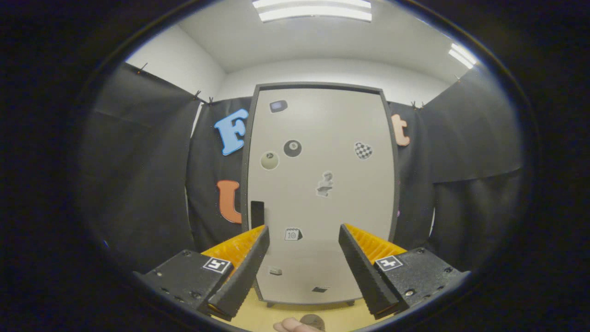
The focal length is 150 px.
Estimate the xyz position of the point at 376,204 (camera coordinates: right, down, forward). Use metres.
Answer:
(0.179, 0.088, 0.312)

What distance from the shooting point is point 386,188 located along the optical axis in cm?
31.5

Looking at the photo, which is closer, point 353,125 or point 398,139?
point 353,125

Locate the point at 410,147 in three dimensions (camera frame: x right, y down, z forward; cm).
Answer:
(82.4, -20.9, 87.9)

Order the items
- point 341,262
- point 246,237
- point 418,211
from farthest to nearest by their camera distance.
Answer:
point 418,211
point 341,262
point 246,237

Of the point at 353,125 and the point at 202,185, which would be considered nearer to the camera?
the point at 353,125

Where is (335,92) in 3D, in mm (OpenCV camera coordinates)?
(102, -253, 357)

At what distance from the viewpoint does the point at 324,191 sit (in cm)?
32.6

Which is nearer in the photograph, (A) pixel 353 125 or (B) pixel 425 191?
(A) pixel 353 125

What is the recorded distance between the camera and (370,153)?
329 mm

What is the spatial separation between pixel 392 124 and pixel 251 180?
0.398 m

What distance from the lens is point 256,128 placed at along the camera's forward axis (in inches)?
14.02

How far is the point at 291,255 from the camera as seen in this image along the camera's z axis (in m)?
0.312

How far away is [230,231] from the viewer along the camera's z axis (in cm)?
77.5

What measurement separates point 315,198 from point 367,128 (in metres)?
0.233

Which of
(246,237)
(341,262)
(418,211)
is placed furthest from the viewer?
(418,211)

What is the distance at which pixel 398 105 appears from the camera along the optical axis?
943mm

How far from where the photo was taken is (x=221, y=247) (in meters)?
0.091

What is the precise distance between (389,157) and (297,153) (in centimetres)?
22.7

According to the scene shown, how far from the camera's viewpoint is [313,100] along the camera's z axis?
1.172 feet

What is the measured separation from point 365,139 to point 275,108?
0.247 m

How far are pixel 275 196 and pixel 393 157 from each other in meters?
0.305

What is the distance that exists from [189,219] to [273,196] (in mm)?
940
